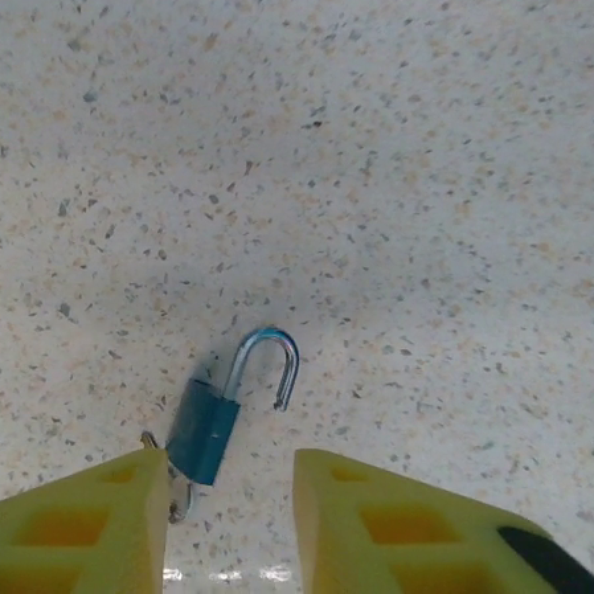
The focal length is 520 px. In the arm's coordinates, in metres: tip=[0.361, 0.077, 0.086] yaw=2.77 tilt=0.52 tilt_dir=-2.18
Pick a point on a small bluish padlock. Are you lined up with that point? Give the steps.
Small bluish padlock: at (208, 412)
Going straight down, the gripper lands at: (201, 407)
Gap right in the image ~ 0.003 m
Gap up in the image ~ -0.001 m
Image right, in the arm's axes = (cos(yaw), sin(yaw)) = (cos(2.77), sin(2.77)) = (-0.932, 0.363)
Image up, in the arm's axes = (-sin(yaw), cos(yaw)) = (-0.363, -0.932)
Move = gap right * image right + gap up * image up = 0.003 * (-0.932, 0.363) + (-0.001) * (-0.363, -0.932) = (-0.002, 0.002) m
New position = tip + move = (0.361, 0.077) + (-0.002, 0.002) = (0.359, 0.079) m
Length of the move = sqrt((-0.002)**2 + 0.002**2) = 0.003 m
Lined up (within 0.02 m)? 0.003 < 0.02, so yes
